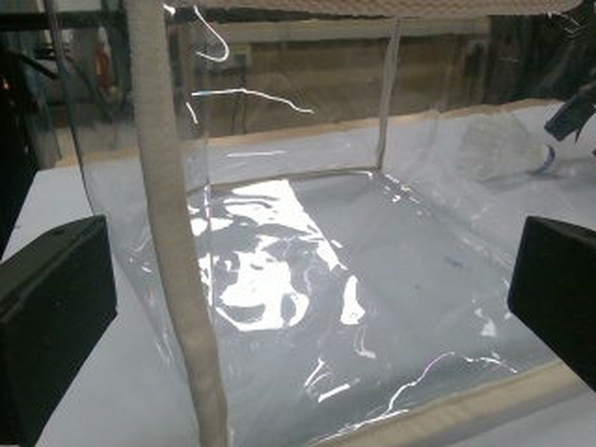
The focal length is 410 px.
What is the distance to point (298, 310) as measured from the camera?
22.1 centimetres

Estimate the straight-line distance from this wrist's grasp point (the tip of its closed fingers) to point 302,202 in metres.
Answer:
0.22

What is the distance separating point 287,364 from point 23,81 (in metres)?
1.42

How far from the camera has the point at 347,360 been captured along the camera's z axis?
0.19 meters

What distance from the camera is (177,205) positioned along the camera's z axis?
0.11 m

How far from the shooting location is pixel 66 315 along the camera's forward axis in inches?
2.67

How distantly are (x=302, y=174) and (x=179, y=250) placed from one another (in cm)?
27.6

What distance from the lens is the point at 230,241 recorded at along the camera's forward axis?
27.6cm

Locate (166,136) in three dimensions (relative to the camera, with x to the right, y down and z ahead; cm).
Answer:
(-3.4, -2.2, 10.2)

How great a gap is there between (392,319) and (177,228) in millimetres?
143

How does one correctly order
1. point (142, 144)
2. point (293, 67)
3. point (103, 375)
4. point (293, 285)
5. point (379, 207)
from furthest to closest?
point (293, 67) > point (379, 207) > point (293, 285) > point (103, 375) > point (142, 144)

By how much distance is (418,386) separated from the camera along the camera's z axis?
0.602 feet

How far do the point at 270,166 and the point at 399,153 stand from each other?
0.471ft

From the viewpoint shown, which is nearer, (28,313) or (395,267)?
(28,313)

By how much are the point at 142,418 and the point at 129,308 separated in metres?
0.07

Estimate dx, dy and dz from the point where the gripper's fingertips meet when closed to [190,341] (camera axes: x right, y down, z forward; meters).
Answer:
(-0.033, 0.032, 0.003)

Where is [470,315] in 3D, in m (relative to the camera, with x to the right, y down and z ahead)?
(0.090, 0.049, 0.219)

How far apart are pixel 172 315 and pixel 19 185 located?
1.44 metres

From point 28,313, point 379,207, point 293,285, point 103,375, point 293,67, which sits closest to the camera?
point 28,313

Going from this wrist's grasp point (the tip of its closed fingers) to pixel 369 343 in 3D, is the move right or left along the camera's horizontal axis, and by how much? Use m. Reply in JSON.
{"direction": "right", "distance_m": 0.033}

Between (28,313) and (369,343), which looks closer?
(28,313)

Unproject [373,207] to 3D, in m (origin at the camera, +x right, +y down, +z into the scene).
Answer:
(0.059, -0.013, 0.327)

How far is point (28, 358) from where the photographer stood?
0.189 ft

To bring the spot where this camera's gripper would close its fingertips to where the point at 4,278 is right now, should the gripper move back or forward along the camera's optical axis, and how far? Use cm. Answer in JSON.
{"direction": "back", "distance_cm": 5.1}

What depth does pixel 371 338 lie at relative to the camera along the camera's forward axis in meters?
0.20

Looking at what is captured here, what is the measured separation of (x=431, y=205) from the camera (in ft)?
1.09

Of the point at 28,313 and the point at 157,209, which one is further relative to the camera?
the point at 157,209
